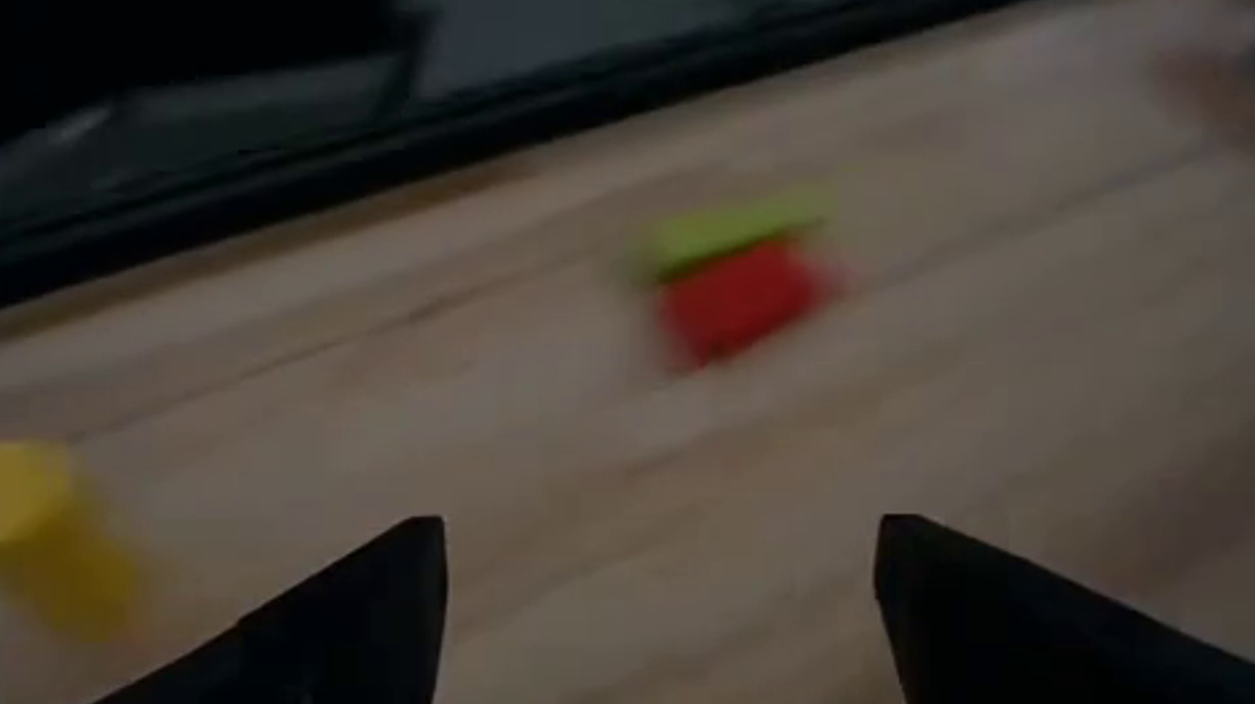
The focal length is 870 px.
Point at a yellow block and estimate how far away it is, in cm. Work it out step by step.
Pixel: (6, 515)
Opposite edges: (3, 587), (76, 475)
Apparent size = √((76 − 3)² + (587 − 475)²) = 134 px
Actual size ≈ 3.2 cm
Distance = focal length × actual size / apparent size = 870 × 3.2 / 134 = 20.8 cm
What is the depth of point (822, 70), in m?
0.423
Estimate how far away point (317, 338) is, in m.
0.302
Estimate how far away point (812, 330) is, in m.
0.327
